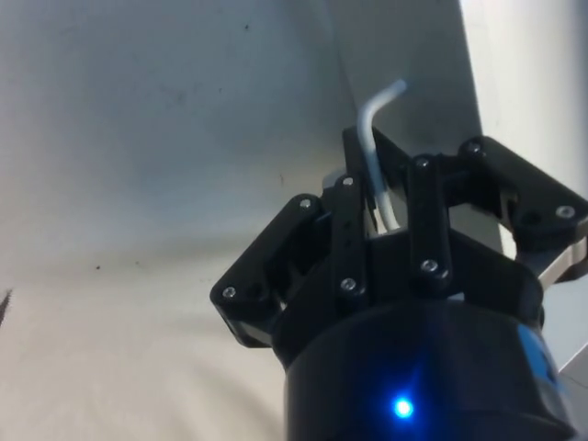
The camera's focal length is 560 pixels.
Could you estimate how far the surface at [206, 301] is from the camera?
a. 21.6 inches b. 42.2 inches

a

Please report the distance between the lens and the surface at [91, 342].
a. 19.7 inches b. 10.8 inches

a

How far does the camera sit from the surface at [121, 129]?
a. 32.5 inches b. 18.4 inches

b

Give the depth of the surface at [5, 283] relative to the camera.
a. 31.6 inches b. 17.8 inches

b

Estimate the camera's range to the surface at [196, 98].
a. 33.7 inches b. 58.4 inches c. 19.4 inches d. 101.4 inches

c

